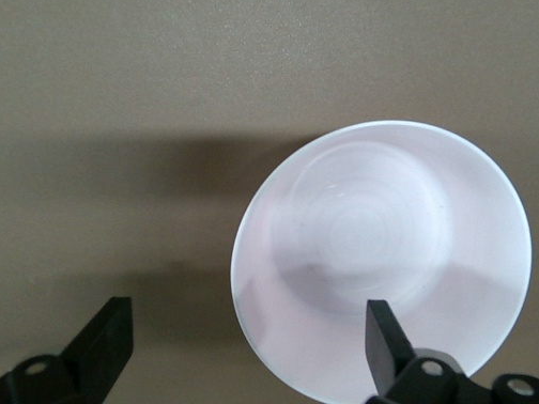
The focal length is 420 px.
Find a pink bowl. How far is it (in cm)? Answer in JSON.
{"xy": [380, 244], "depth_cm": 20.5}
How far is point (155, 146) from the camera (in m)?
0.192
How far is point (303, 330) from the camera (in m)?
0.193
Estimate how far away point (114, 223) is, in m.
0.196
